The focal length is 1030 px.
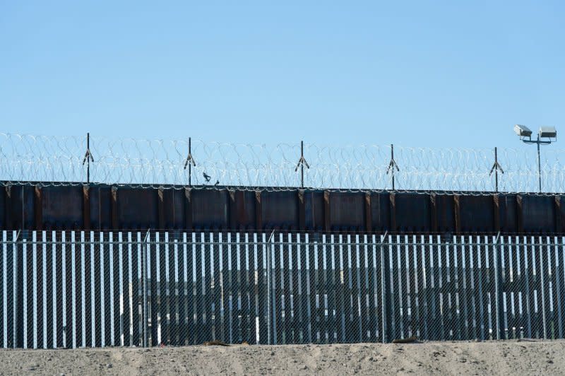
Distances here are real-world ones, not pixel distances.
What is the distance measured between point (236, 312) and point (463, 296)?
650cm

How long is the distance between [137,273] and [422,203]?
8536 millimetres

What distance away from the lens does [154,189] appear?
26.2m

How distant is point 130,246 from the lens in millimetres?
23625

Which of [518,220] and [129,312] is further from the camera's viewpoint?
[518,220]

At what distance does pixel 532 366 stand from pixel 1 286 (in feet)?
40.0

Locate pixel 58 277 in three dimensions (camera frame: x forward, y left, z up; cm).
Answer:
(2436, 530, -212)

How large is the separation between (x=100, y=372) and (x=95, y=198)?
5972 mm

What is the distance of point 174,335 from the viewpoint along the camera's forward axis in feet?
82.8

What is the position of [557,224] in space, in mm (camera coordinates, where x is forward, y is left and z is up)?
(29859, -7993, -1057)

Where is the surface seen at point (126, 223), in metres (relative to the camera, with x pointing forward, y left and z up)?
(25.98, 3.94, -0.90)

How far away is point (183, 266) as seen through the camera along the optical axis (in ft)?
82.4

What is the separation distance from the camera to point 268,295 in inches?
947

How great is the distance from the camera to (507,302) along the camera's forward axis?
2828cm

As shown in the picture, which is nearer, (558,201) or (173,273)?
(173,273)

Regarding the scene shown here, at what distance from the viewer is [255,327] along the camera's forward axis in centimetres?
2545

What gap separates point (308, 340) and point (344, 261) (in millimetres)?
2206

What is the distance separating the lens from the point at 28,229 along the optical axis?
25.0m

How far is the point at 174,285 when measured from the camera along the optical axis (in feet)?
82.6

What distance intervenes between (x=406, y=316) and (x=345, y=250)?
2.55 m
